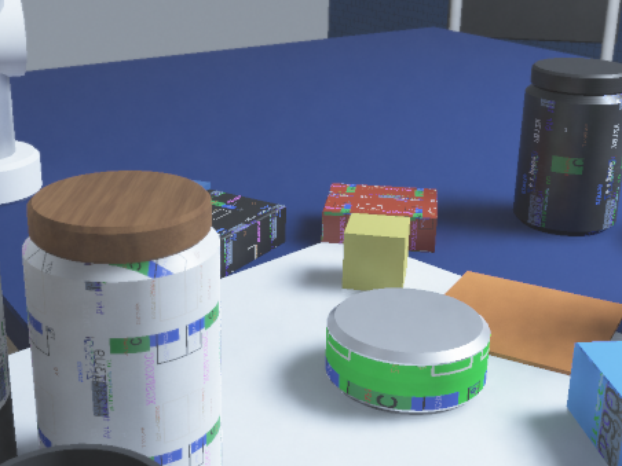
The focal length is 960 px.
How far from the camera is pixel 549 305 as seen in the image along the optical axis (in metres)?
0.606

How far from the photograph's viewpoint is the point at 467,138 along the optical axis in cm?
98.8

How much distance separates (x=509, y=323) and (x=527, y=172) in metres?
0.186

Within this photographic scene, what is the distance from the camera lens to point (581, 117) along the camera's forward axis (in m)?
0.695

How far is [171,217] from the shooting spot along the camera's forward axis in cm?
36.0

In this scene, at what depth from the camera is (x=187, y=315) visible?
1.219ft

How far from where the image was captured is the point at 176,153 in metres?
0.919

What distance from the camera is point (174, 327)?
1.208 ft

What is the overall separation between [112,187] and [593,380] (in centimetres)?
24.3

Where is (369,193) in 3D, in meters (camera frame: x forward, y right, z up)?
(0.732, 0.044, 0.030)

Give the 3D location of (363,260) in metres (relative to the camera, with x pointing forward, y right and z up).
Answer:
(0.617, 0.034, -0.018)

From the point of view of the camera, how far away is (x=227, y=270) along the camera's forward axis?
64.5 centimetres

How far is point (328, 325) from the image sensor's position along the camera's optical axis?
1.663ft

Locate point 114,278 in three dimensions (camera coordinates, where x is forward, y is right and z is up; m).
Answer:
(0.353, -0.073, -0.017)
